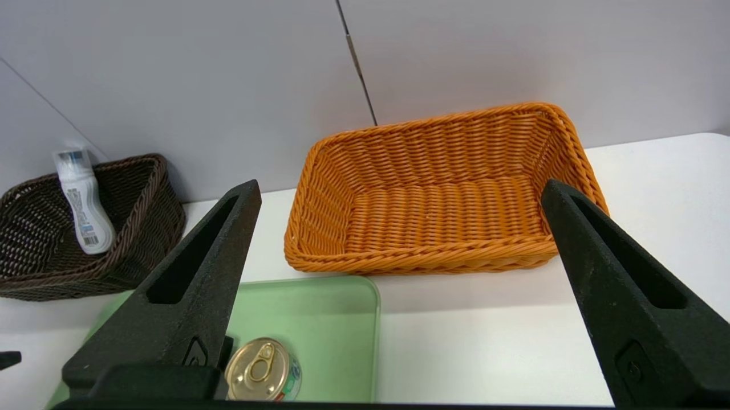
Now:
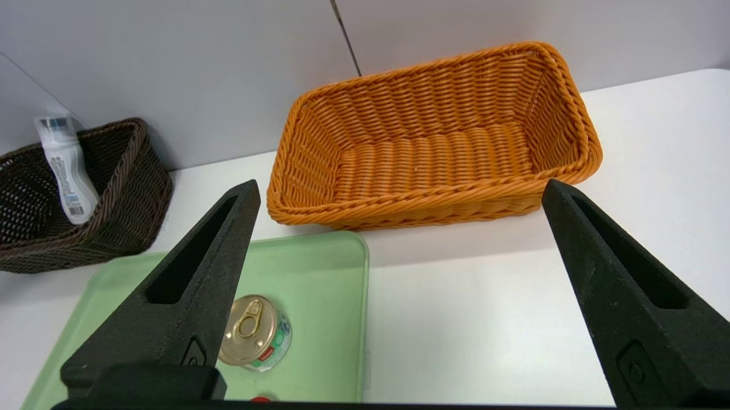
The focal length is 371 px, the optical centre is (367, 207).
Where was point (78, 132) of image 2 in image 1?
[97, 165]
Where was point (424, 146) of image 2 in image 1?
[435, 194]
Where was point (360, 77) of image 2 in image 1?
[376, 127]
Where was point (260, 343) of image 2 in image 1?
[271, 388]
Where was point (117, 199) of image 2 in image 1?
[135, 235]
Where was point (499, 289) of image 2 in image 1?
[508, 343]
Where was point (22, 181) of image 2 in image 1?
[38, 209]
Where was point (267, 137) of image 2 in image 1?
[282, 176]
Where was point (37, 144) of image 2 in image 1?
[56, 175]
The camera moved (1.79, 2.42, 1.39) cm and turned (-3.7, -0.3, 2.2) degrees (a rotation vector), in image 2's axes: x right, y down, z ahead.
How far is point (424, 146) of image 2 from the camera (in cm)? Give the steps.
Match in image 1: (435, 194)
Lens distortion: small
Without the rotation = (435, 194) rotated by (3.7, 0.3, -2.2) degrees = (436, 167)
Disparity in y = 167 - 146 = 21 px
Pixels from centre = 167 - 207 = -40 px
Depth = (focal length × move down - pixels from centre × move ahead) / disparity = (371 × 2.42 - (-40) × 1.39) / 21 = (897.82 - (-55.6)) / 21 = 953.42 / 21 = 45.4 cm
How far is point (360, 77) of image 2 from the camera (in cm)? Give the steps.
Match in image 1: (376, 127)
Lens distortion: small
Without the rotation = (376, 127) rotated by (3.7, 0.3, -2.2) degrees = (375, 101)
Disparity in y = 101 - 77 = 24 px
Pixels from centre = 101 - 207 = -106 px
Depth = (focal length × move down - pixels from centre × move ahead) / disparity = (371 × 2.42 - (-106) × 1.39) / 24 = (897.82 - (-147.34)) / 24 = 1045.16 / 24 = 43.5 cm
